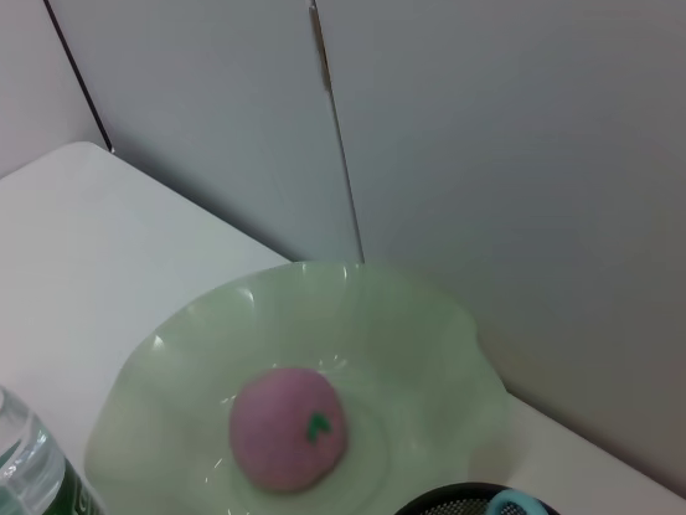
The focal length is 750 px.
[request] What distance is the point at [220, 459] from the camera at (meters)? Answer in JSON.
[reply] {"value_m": 0.43}
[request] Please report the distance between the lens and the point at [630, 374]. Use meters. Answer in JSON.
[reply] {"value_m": 0.35}
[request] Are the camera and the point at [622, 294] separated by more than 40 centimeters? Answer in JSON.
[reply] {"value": false}
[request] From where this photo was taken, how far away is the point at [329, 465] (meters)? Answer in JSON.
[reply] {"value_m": 0.41}
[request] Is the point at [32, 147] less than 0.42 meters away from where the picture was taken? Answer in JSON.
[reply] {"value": false}
